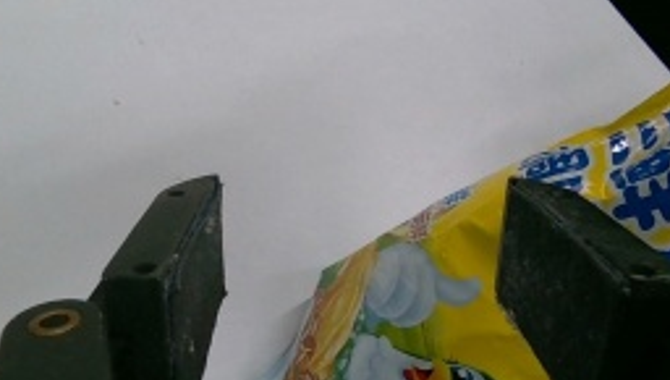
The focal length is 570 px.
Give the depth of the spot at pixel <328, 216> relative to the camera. 11 inches
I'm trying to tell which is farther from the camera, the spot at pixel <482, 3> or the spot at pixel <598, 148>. the spot at pixel <482, 3>
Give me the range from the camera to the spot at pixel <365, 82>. 13 inches
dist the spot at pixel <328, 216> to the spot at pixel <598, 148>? 5 inches
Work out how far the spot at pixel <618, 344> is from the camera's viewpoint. 3 inches
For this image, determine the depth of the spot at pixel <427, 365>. 6 inches
